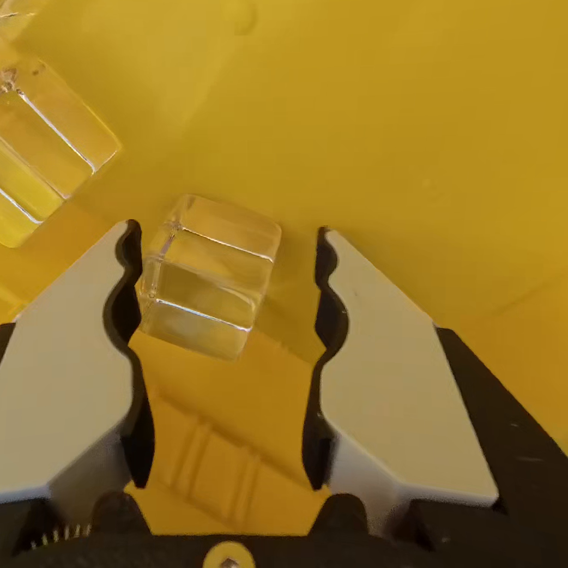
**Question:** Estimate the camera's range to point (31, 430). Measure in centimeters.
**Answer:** Close to 6.7 centimeters.

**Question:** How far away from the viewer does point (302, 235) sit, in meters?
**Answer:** 0.160 meters from the camera.

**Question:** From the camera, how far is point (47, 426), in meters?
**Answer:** Point (47, 426) sits about 0.067 meters away.

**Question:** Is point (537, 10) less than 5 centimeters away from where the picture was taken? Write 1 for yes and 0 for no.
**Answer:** 0

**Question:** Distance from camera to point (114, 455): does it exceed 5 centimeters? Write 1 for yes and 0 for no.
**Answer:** 1

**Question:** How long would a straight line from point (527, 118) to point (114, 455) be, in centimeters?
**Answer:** 13.0 centimeters

